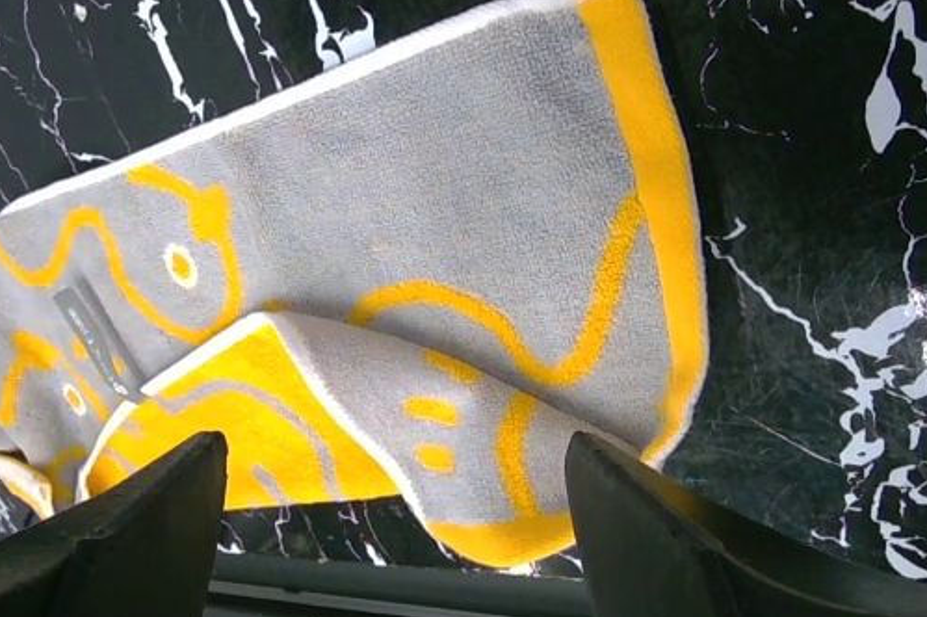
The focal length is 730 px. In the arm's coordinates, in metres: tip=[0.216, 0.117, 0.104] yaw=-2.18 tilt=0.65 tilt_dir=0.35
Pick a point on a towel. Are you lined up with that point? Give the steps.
Towel: pixel (415, 270)
Where the gripper would land if it went straight down: (558, 291)
Offset right in the picture ≈ -0.050 m
Offset up in the picture ≈ -0.004 m
Picture right, in the arm's axes = (cos(yaw), sin(yaw)) = (cos(-2.18), sin(-2.18)) = (-0.572, -0.820)
Picture up, in the arm's axes = (-sin(yaw), cos(yaw)) = (0.820, -0.572)
Move = offset right × picture right + offset up × picture up = -0.050 × (-0.572, -0.820) + (-0.004) × (0.820, -0.572) = (0.025, 0.043) m
Target = tip + move = (0.216, 0.117) + (0.025, 0.043) = (0.241, 0.160) m
Length of the move = √(0.025² + 0.043²) = 0.050 m
Lined up (within 0.02 m)? 0.050 ≥ 0.02, so no
